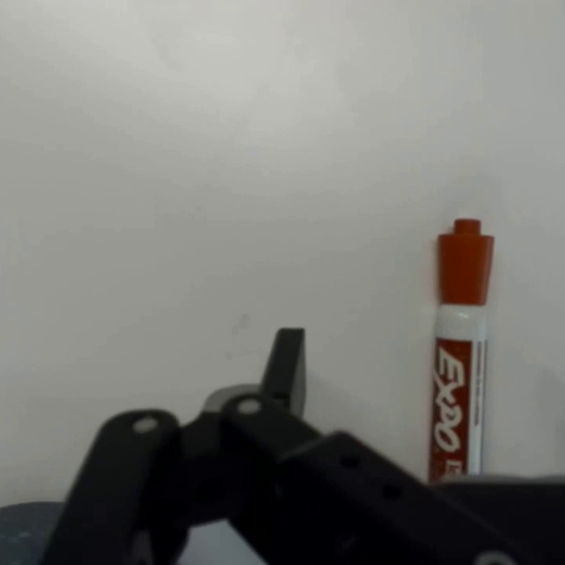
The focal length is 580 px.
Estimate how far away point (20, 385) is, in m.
0.18
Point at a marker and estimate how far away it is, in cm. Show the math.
Pixel: (465, 246)
Endpoints: (434, 349), (485, 352)
Apparent size = sqrt((485 - 434)^2 + (352 - 349)^2) = 51 px
Actual size ≈ 1.6 cm
Depth = focal length * actual size / apparent size = 580 * 1.6 / 51 = 18.2 cm
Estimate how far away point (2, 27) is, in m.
0.17
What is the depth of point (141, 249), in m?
0.18
